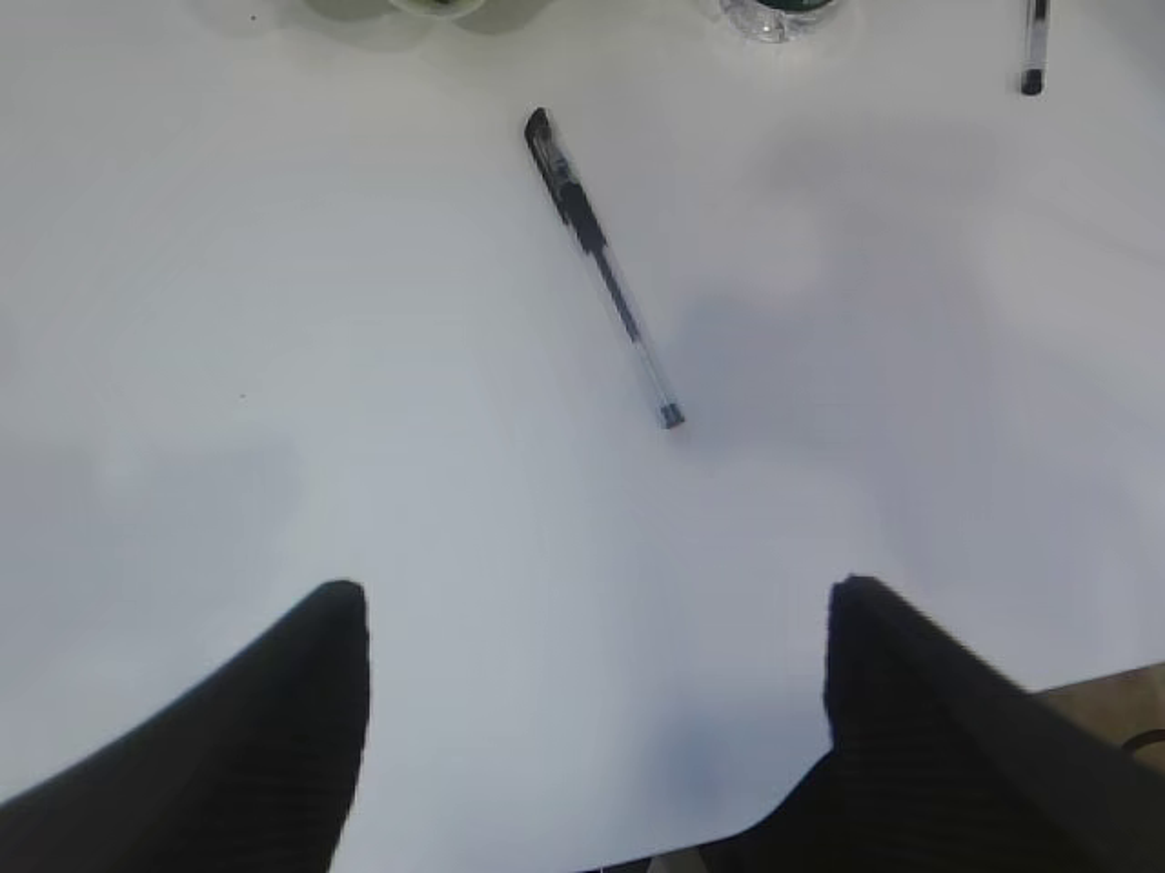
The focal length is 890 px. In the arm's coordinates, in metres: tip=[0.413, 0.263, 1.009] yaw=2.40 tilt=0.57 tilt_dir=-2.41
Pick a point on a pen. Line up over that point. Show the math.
Pen: at (568, 195)
Where the gripper would land: (552, 608)
Gap right in the image ≈ 0.004 m
Gap up in the image ≈ 0.172 m
Image right, in the arm's axes = (cos(yaw), sin(yaw)) = (cos(2.40), sin(2.40)) = (-0.737, 0.675)
Image up, in the arm's axes = (-sin(yaw), cos(yaw)) = (-0.675, -0.737)
Move = gap right × image right + gap up × image up = 0.004 × (-0.737, 0.675) + 0.172 × (-0.675, -0.737) = (-0.119, -0.124) m
Target = tip + move = (0.413, 0.263) + (-0.119, -0.124) = (0.294, 0.139) m
Distance to move = √((-0.119)² + (-0.124)²) = 0.172 m
Already lined up (within 0.02 m)? 0.172 ≥ 0.02, so no
